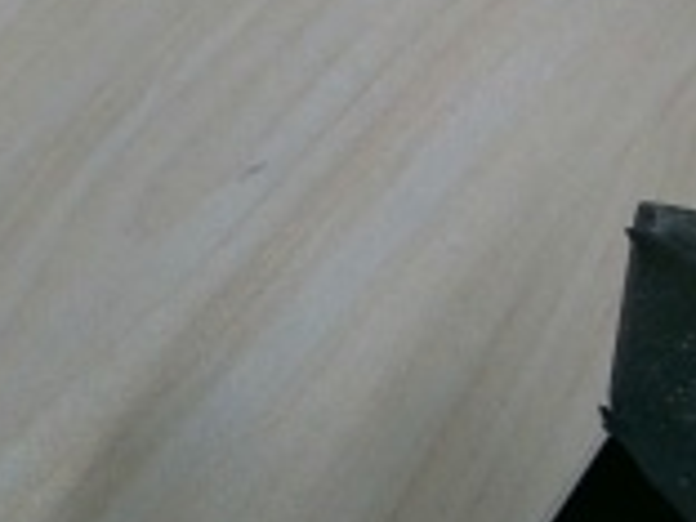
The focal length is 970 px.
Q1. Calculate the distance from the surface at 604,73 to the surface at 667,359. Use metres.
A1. 0.06 metres

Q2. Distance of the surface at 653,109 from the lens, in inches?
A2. 6 inches

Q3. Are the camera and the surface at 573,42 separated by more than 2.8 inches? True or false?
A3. true

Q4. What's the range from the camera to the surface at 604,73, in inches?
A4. 6 inches

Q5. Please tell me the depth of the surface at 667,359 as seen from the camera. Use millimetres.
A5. 91 millimetres

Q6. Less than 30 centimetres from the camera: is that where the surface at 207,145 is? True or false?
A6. true

